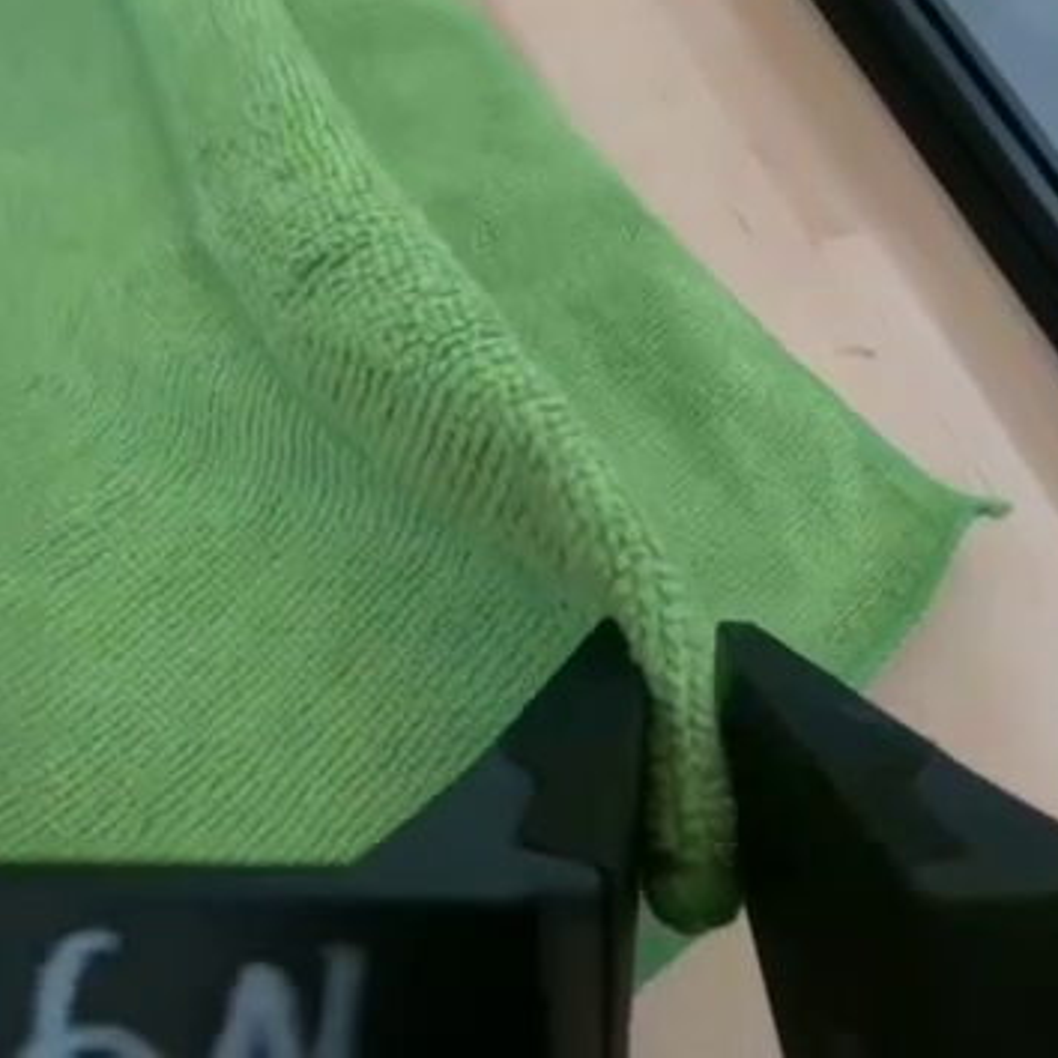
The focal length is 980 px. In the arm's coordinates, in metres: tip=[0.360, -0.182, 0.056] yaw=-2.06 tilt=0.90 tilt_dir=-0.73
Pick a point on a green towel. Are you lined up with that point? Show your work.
Green towel: at (195, 390)
Spot straight below the gripper: (661, 685)
Gap right in the image ~ -0.064 m
Gap up in the image ~ 0.067 m
Image right, in the arm's axes = (cos(yaw), sin(yaw)) = (cos(-2.06), sin(-2.06)) = (-0.470, -0.883)
Image up, in the arm's axes = (-sin(yaw), cos(yaw)) = (0.883, -0.470)
Move = gap right * image right + gap up * image up = -0.064 * (-0.470, -0.883) + 0.067 * (0.883, -0.470) = (0.089, 0.025) m
New position = tip + move = (0.360, -0.182) + (0.089, 0.025) = (0.449, -0.157) m
Distance to move = sqrt(0.089**2 + 0.025**2) = 0.092 m
Lined up (within 0.02 m)? 0.092 >= 0.02, so no
